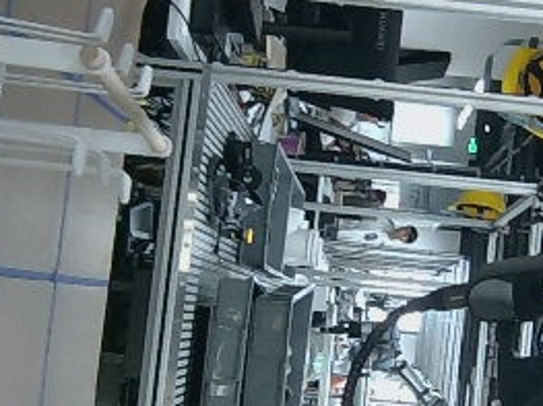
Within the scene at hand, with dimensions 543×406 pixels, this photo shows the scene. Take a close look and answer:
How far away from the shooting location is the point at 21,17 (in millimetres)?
1005

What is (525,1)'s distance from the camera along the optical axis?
1.360 m

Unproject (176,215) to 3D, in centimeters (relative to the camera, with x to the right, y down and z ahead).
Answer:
(-19.0, 2.7, 198.1)

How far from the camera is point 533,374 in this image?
413 mm

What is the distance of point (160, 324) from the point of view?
1954 mm

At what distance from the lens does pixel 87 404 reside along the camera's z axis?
137.1cm

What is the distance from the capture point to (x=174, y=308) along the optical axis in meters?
1.966

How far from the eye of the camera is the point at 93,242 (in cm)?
134.0

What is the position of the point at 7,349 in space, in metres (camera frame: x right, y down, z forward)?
(-0.281, 0.158, 1.051)

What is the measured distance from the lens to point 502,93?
1966mm

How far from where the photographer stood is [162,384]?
1947 millimetres
